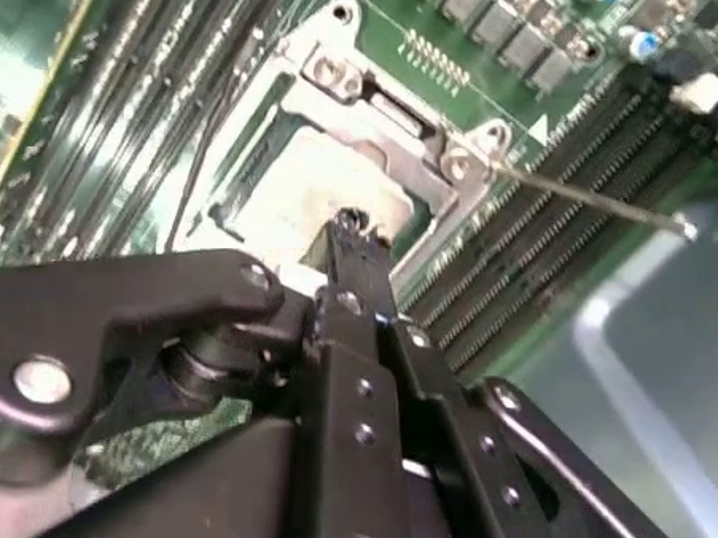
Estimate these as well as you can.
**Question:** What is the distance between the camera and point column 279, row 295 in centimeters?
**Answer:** 11.3 cm

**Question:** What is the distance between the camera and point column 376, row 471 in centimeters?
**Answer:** 7.7 cm

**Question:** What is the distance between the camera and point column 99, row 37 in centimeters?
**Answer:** 15.9 cm

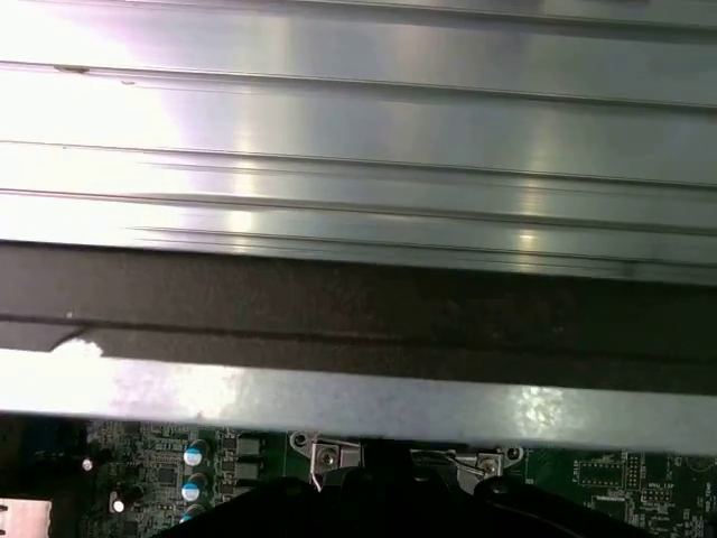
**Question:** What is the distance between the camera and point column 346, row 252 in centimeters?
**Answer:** 21.7 cm

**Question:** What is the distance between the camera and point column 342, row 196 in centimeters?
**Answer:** 21.4 cm

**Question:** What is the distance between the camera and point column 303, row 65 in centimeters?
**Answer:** 20.7 cm

